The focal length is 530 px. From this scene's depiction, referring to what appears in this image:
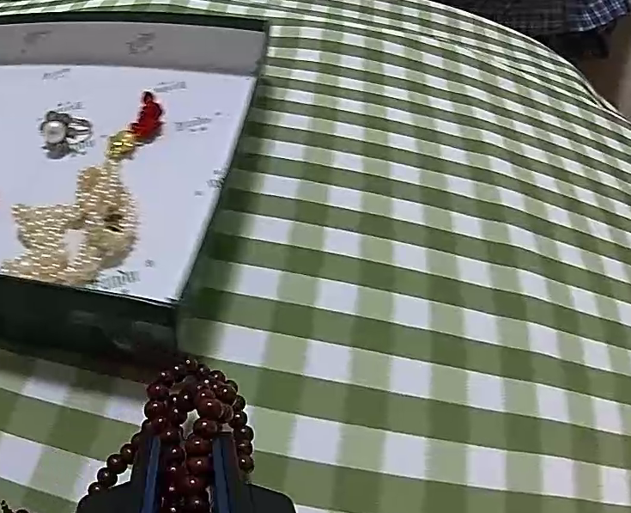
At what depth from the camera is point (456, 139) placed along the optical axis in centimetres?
29.2

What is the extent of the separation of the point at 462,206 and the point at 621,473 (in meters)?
0.138

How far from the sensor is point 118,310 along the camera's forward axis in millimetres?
137

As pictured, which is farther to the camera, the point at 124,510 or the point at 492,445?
the point at 492,445

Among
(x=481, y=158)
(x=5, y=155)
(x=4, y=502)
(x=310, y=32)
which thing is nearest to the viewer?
(x=4, y=502)

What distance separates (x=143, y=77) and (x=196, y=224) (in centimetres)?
13.3

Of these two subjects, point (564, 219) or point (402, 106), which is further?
point (402, 106)

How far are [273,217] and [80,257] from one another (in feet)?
0.262

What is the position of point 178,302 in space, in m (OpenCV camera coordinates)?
(-0.036, 0.012, 0.136)

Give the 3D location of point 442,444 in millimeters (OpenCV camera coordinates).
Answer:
(43, 58, 160)

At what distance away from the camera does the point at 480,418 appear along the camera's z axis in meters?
0.170

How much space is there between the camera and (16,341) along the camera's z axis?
156 millimetres

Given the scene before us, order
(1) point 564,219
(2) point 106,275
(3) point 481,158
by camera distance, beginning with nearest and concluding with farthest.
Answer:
(2) point 106,275
(1) point 564,219
(3) point 481,158

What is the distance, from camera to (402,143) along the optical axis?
0.913 feet

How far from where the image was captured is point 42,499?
123mm

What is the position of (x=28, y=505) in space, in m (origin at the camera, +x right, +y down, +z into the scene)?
(-0.078, 0.070, 0.121)

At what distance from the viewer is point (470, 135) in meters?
0.299

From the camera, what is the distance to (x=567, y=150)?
0.317 metres

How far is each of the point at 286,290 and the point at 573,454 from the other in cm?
12.3

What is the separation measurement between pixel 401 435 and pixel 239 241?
96 mm

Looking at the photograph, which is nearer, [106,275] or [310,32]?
[106,275]

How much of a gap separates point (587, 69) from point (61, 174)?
171.5 centimetres

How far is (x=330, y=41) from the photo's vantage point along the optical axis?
0.349 m
